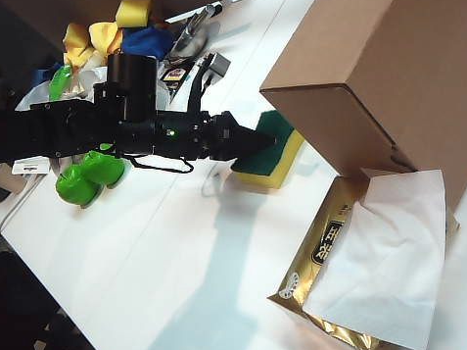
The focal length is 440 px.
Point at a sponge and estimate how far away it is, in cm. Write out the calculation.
Pixel: (132, 14)
Edges: (116, 13), (149, 13)
Size in the image = 149 - 116 = 33 px
Actual size: about 8.4 cm
Distance from the camera = focal length * actual size / size in the image = 440 * 8.4 / 33 = 112.0 cm
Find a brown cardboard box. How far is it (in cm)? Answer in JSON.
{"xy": [389, 76], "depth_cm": 30.3}
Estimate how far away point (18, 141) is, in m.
0.461
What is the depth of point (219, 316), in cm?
50.3
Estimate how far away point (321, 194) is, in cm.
49.3
